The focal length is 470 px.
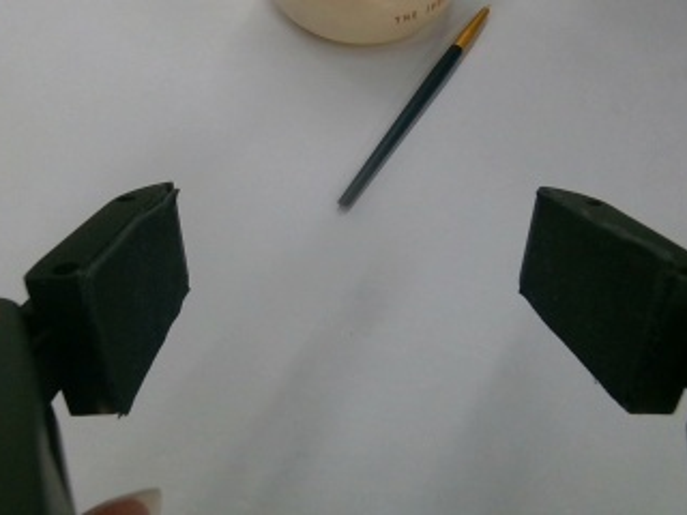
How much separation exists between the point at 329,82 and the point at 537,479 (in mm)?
195

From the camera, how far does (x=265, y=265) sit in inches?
7.56

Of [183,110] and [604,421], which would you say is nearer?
[604,421]

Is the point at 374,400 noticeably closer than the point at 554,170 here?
Yes

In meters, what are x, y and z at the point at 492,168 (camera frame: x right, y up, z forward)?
(0.068, 0.041, 0.216)

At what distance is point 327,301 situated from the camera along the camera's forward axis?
187 millimetres

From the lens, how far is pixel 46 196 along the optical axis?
0.664 feet

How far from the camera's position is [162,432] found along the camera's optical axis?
0.17 m

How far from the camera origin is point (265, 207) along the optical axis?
203 mm

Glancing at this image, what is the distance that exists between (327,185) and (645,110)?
164 mm

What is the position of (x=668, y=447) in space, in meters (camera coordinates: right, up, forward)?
(0.117, -0.069, 0.171)

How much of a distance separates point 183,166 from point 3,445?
0.581ft

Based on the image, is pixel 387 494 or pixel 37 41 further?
pixel 37 41

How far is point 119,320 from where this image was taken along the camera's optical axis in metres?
0.08

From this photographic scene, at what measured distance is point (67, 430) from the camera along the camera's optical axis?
0.536ft

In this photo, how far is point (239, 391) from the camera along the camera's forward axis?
0.17m

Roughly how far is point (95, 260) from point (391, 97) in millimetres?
189
